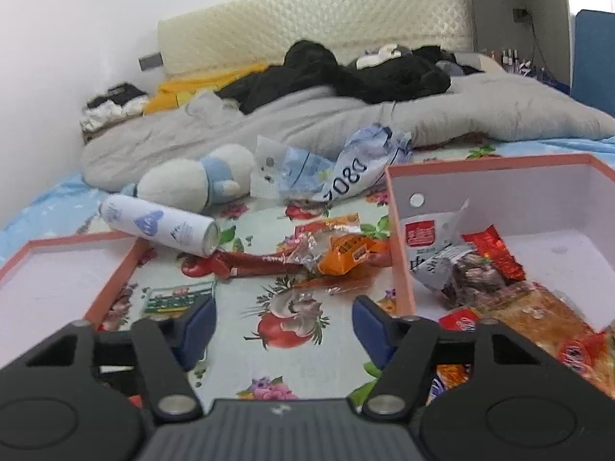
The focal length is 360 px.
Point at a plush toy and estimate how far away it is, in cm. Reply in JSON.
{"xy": [179, 183], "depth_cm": 57.7}
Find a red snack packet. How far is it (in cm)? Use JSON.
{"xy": [489, 243], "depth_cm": 40.0}
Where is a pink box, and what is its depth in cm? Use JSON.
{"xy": [583, 230], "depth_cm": 37.7}
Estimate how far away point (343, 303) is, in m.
0.394
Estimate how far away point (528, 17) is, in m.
1.492
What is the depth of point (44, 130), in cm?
151.4
